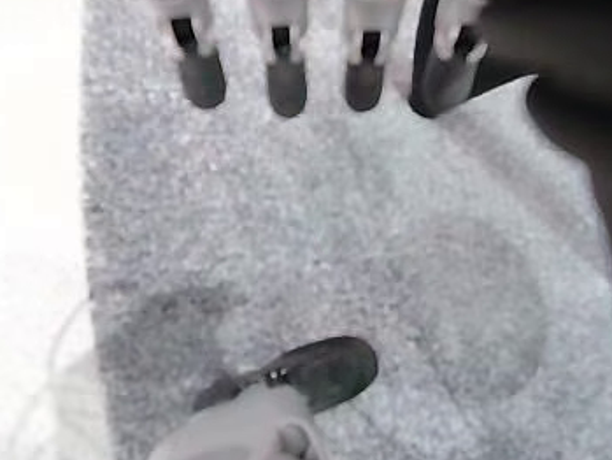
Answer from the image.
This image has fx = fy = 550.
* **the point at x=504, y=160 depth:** 700 mm.
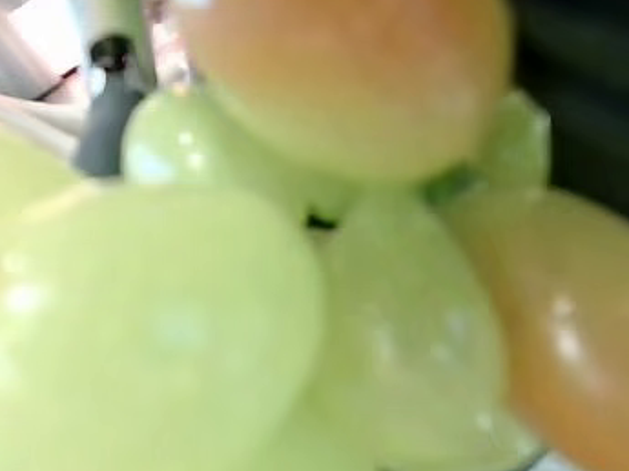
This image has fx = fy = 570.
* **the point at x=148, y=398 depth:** 66 mm.
